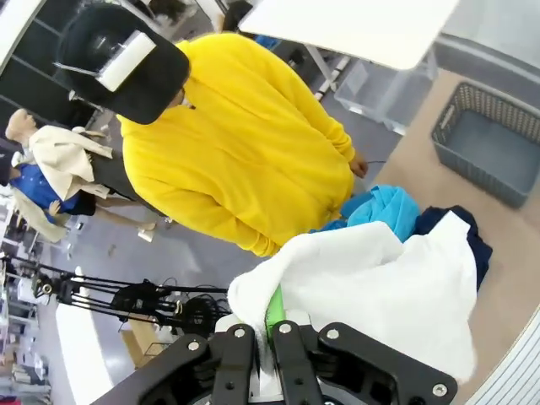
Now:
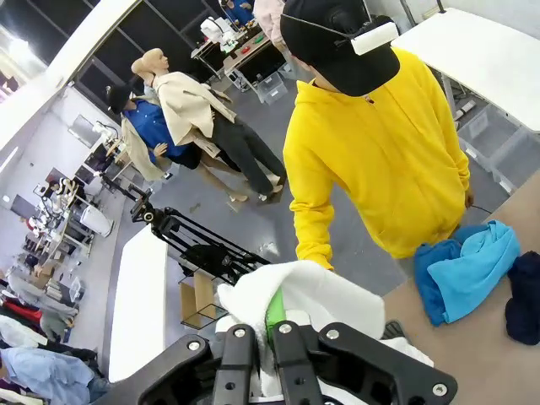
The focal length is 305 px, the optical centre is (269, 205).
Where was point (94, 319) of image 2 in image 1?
[66, 390]
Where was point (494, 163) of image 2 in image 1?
[383, 111]
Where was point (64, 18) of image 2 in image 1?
out of view
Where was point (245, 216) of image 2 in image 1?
[160, 243]
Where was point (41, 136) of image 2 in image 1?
out of view
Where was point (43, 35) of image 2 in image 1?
out of view
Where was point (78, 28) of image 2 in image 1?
out of view
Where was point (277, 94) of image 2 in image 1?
hidden
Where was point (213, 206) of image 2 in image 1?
[127, 242]
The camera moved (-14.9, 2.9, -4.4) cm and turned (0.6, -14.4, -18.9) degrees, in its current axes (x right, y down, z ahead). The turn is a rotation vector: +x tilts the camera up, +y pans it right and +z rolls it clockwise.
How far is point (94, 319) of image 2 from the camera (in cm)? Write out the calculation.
Same point in image 1: (66, 390)
Lens distortion: too large to triangulate
Estimated depth ≈ 343.3 cm
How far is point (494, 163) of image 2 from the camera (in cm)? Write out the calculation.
Same point in image 1: (383, 111)
Lens distortion: too large to triangulate
Estimated depth ≈ 147.3 cm
